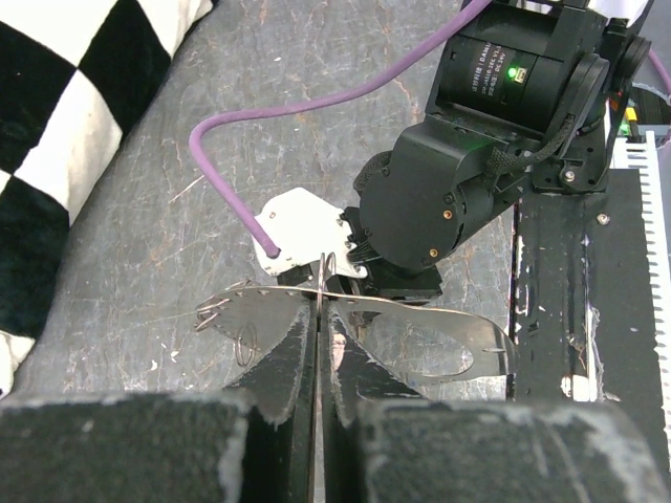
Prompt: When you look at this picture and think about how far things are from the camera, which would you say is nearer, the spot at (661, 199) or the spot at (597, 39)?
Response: spot at (597, 39)

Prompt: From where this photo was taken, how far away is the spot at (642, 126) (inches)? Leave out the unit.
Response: 19.1

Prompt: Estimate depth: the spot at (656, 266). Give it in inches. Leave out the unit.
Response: 16.3

